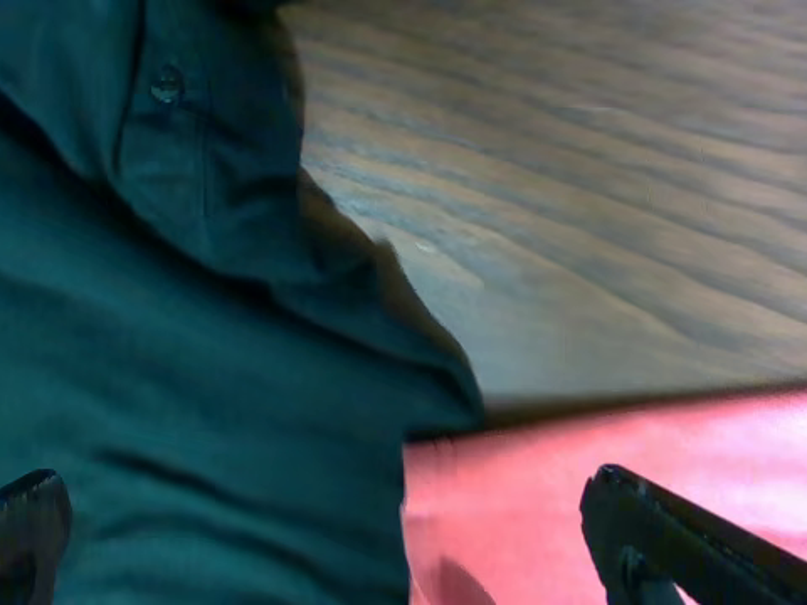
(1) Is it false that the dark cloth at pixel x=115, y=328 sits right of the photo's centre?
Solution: Yes
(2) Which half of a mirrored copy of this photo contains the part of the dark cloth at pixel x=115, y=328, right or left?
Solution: Right
